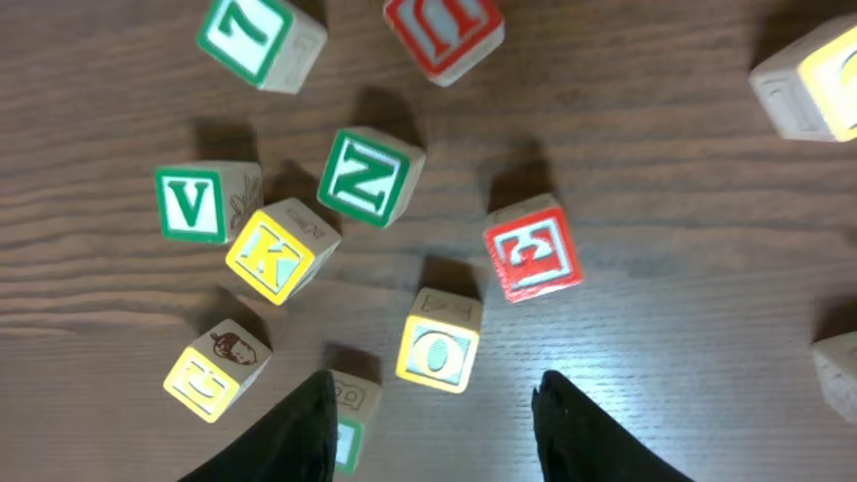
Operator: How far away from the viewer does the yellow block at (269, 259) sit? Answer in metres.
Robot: Around 0.176 metres
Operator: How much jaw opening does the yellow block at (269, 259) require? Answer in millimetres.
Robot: Around 30 millimetres
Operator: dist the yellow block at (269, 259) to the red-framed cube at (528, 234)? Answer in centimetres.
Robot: Around 10.2 centimetres
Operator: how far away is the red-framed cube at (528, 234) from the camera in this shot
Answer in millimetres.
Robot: Around 156 millimetres
